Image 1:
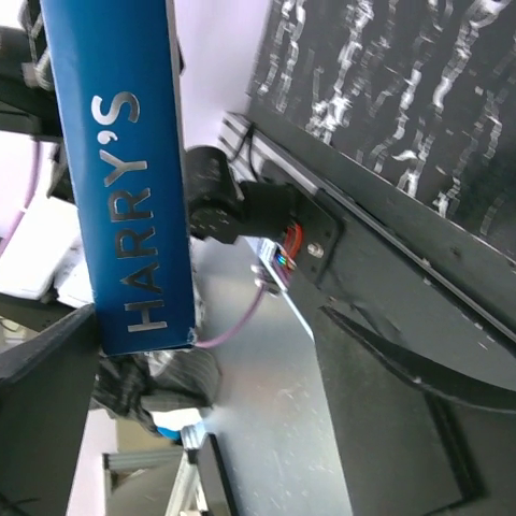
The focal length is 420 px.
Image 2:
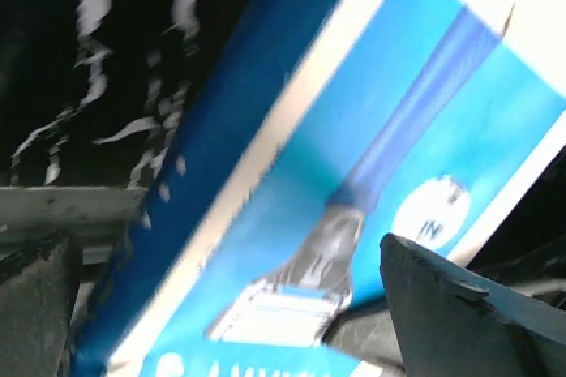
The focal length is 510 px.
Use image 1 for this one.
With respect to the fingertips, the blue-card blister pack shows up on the left side of the frame.
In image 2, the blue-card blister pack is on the right.
